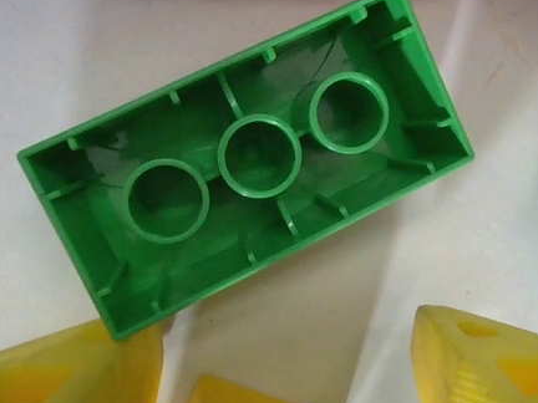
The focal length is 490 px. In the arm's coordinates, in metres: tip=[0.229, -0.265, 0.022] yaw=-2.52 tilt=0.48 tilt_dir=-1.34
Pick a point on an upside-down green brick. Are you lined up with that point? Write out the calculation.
Upside-down green brick: at (253, 157)
Spot straight below the gripper: (281, 321)
Gap right in the image ≈ -0.006 m
Gap up in the image ≈ 0.034 m
Image right, in the arm's axes = (cos(yaw), sin(yaw)) = (cos(-2.52), sin(-2.52)) = (-0.813, -0.582)
Image up, in the arm's axes = (-sin(yaw), cos(yaw)) = (0.582, -0.813)
Move = gap right · image right + gap up · image up = -0.006 · (-0.813, -0.582) + 0.034 · (0.582, -0.813) = (0.025, -0.024) m
Target = tip + move = (0.229, -0.265) + (0.025, -0.024) = (0.254, -0.289) m
Length of the move = √(0.025² + (-0.024)²) = 0.035 m
Lined up (within 0.02 m)? 0.035 ≥ 0.02, so no
